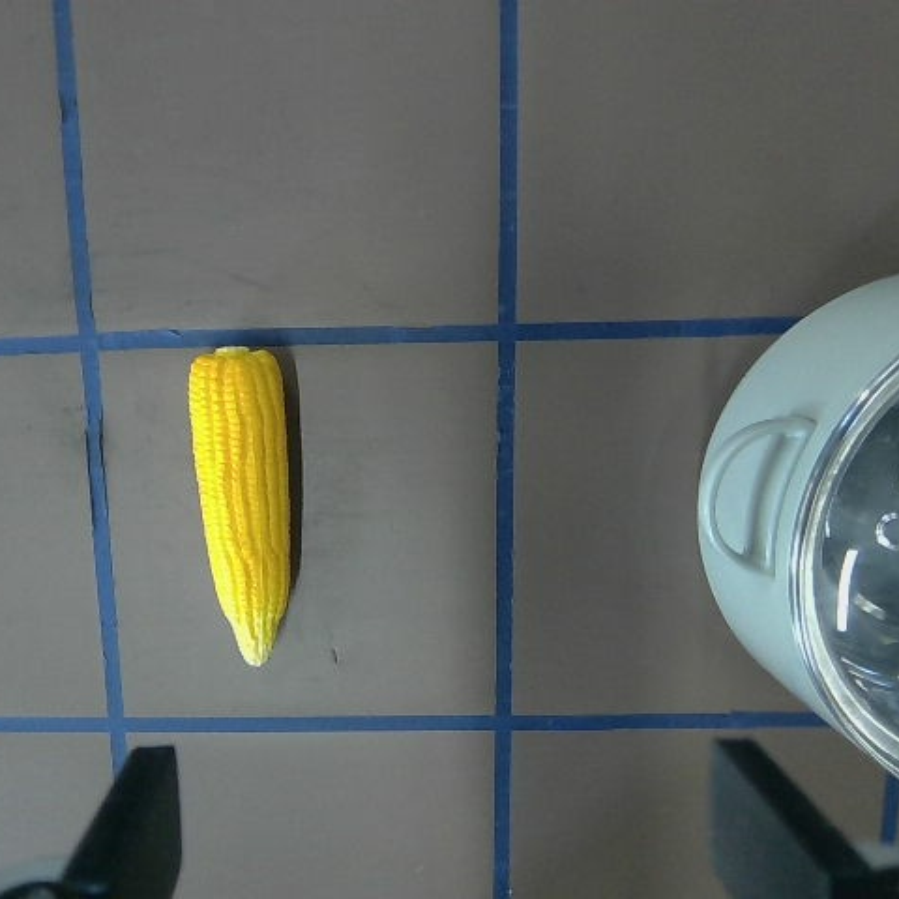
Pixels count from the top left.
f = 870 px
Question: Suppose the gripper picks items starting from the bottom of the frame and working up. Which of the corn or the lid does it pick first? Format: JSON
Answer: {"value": "the lid"}

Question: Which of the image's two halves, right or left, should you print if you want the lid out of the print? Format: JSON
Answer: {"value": "left"}

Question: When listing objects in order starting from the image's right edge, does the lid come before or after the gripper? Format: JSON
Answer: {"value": "before"}

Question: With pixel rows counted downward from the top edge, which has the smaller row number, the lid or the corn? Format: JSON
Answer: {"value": "the corn"}

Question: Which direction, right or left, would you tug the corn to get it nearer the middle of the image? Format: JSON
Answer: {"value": "right"}

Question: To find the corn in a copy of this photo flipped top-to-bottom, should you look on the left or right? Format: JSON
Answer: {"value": "left"}

